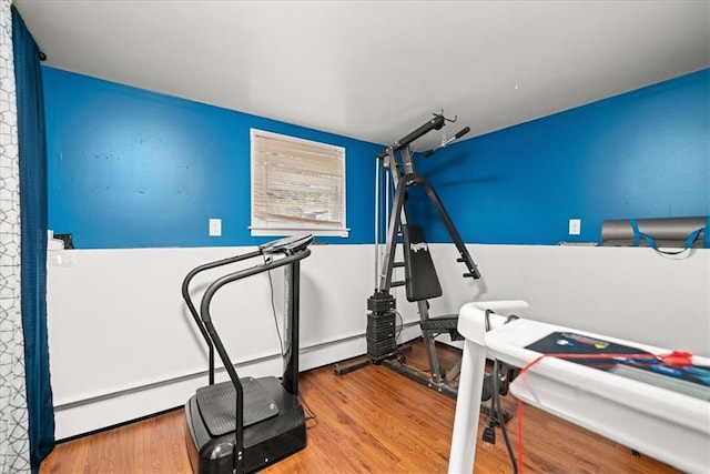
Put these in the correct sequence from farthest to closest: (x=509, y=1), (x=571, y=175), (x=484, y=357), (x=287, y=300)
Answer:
(x=571, y=175)
(x=287, y=300)
(x=509, y=1)
(x=484, y=357)

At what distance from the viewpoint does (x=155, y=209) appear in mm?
1967

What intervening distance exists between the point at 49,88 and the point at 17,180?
2.89 ft

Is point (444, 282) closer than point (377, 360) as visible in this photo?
No

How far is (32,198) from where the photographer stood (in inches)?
54.1

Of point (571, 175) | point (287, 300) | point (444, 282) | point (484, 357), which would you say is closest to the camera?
point (484, 357)

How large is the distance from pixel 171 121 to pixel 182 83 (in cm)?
28

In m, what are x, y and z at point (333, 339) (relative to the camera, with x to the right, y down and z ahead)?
(-0.19, 0.92, 2.65)

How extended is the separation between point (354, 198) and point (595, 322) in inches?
83.6

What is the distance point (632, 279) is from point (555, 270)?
17.2 inches

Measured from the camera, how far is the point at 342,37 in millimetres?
1449

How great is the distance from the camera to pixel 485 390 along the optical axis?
5.53 ft

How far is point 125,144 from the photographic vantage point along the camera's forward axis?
187cm

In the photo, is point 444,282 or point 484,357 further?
point 444,282

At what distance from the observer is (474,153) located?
2.95m

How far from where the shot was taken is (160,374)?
189cm

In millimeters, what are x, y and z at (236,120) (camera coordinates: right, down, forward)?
(-921, -908, 2303)

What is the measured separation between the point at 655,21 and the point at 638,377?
70.4 inches

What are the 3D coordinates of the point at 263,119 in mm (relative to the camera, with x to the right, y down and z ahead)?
(-753, -967, 2430)

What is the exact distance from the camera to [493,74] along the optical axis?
1798 mm

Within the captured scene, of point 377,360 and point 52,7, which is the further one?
point 377,360

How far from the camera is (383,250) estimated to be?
3.03 m

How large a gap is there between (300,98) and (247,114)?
1.71ft
